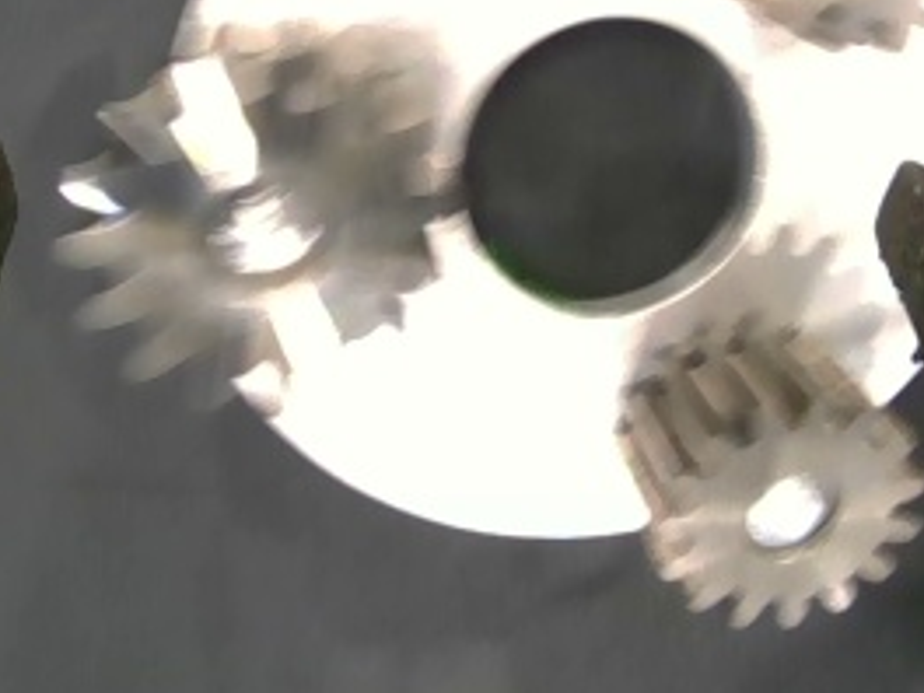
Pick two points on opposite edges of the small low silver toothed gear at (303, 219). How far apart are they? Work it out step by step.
Physical span ≈ 4.3 cm
Edge pixels: (90, 211), (426, 224)
Span in pixels = √((426 - 90)² + (224 - 211)²) = 336 px
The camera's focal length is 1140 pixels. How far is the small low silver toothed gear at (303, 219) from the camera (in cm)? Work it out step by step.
Distance from the camera = focal length · physical span / span in pixels = 1140 · 4.3 / 336 = 14.6 cm
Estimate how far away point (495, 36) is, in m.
0.175
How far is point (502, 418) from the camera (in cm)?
19.8
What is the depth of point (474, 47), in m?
0.175
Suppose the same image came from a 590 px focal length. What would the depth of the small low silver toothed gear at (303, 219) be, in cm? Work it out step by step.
Distance from the camera = focal length · physical span / span in pixels = 590 · 4.3 / 336 = 7.6 cm
